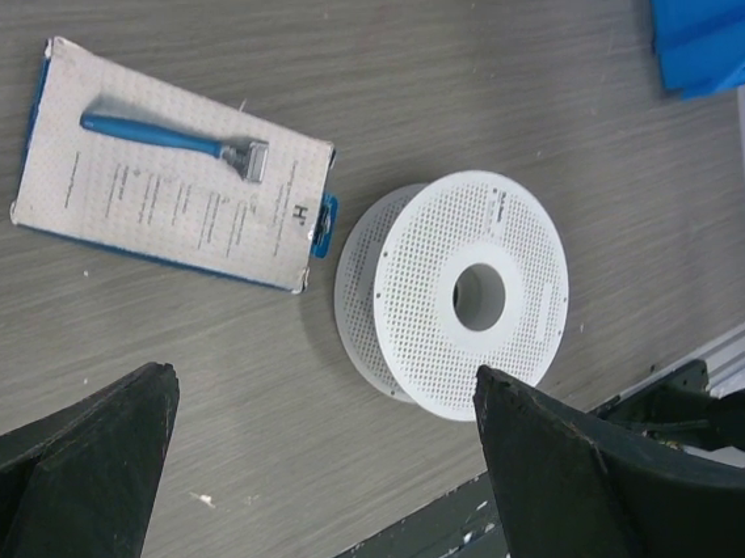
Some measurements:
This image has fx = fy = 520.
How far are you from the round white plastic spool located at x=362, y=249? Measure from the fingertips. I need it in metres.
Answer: 0.284 metres
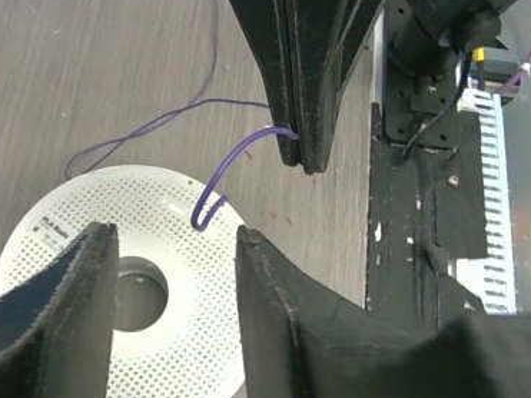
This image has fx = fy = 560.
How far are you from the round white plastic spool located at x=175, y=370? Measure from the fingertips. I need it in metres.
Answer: 0.264 metres
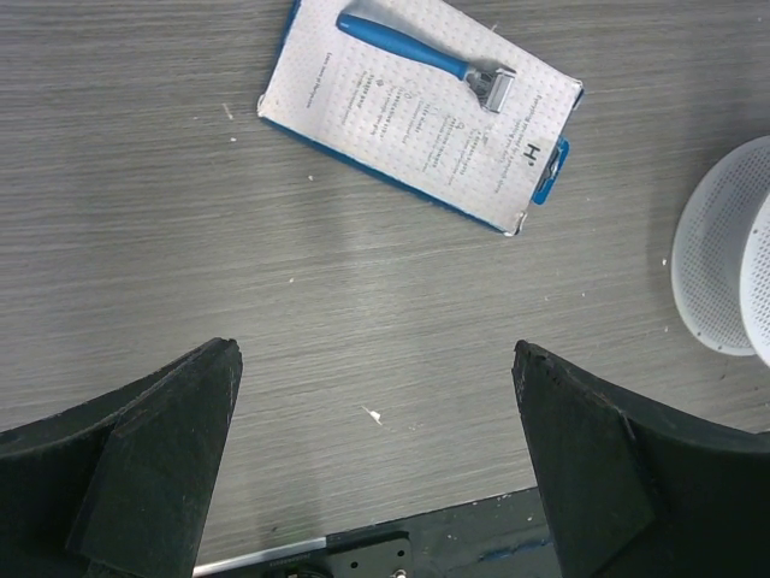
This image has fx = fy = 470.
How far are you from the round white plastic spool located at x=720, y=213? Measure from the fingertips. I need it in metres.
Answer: 0.351 metres
